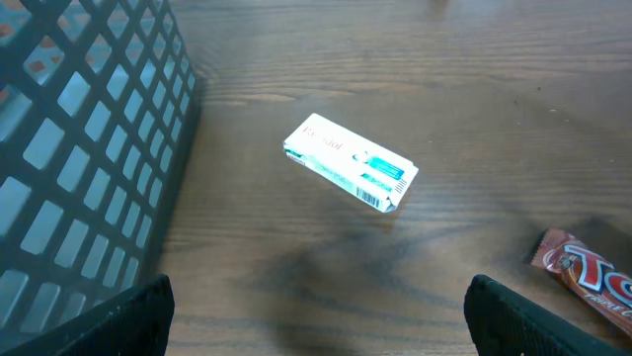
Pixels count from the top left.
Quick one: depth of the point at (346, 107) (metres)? Approximately 0.380 m.
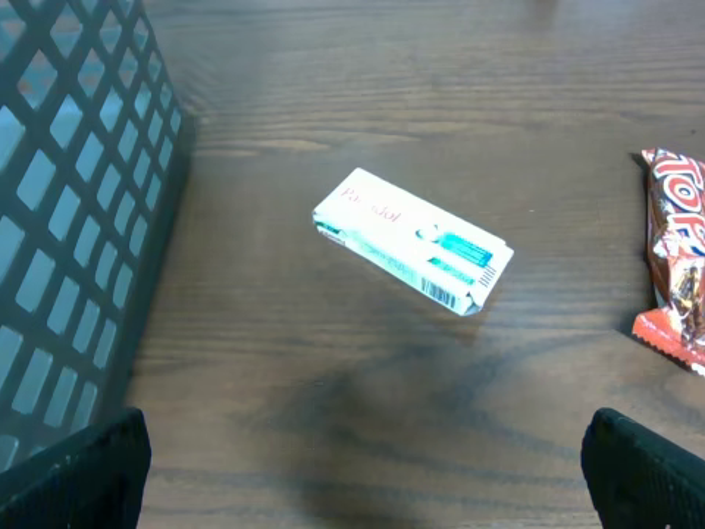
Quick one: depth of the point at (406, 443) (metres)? Approximately 0.266 m.
